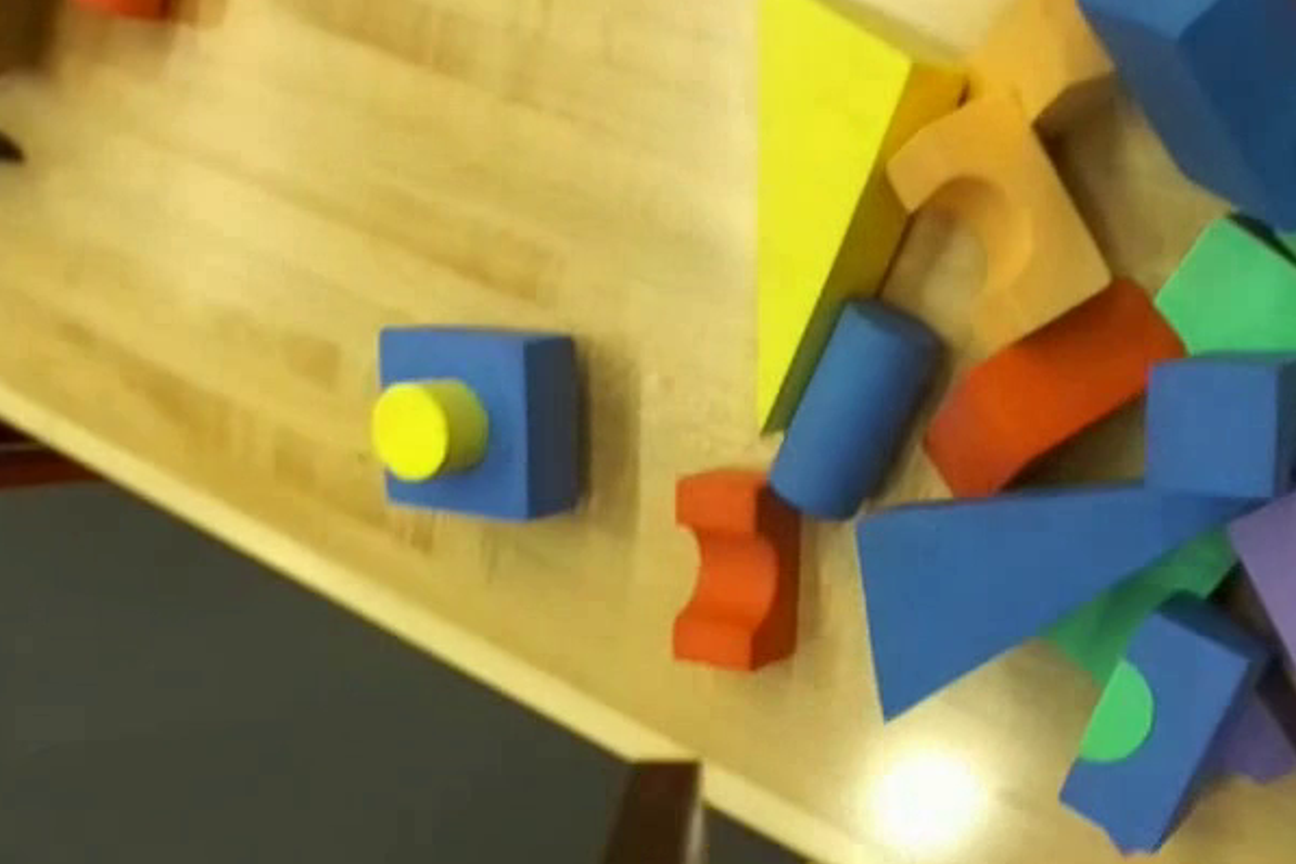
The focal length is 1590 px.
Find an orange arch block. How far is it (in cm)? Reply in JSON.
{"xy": [737, 624], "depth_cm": 63.5}
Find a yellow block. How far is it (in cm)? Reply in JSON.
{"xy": [862, 85], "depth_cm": 55.0}
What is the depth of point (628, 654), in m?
0.704
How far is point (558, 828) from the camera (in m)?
2.158
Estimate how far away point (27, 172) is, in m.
0.815
